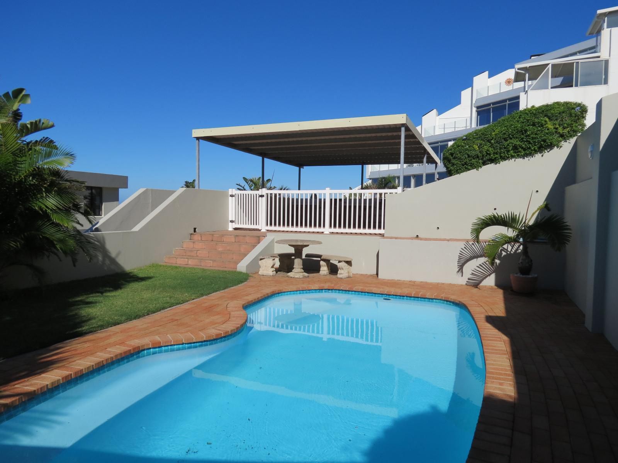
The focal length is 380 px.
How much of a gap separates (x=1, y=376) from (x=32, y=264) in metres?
3.81

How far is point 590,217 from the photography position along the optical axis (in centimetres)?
565

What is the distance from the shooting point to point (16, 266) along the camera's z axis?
6.79 metres

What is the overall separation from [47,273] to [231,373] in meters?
4.74

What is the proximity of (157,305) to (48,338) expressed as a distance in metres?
1.81

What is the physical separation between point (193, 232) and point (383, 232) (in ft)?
18.7

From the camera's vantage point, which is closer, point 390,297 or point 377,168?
point 390,297

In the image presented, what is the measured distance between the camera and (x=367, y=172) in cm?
4594

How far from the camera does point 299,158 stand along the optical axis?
15812 millimetres

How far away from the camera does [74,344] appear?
4.44 m

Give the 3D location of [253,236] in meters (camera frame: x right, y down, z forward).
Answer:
(-1.61, 0.15, 10.80)

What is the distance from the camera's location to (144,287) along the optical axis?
24.8 feet

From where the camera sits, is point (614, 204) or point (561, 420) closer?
point (561, 420)

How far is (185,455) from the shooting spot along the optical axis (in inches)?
117

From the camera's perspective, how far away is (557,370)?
389cm

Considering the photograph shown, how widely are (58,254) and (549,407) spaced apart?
27.0ft

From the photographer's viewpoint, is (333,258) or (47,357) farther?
(333,258)

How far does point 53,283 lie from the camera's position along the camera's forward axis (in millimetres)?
7371

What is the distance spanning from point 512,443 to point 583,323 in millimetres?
4021

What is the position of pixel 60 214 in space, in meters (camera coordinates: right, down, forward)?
(-4.02, -0.27, 6.08)

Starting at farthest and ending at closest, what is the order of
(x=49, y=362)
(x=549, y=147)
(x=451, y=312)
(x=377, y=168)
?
(x=377, y=168), (x=549, y=147), (x=451, y=312), (x=49, y=362)

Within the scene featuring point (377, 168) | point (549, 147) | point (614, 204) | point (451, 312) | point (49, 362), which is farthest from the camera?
point (377, 168)

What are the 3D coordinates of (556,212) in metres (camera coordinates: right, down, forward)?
(5.73, -0.43, 8.69)
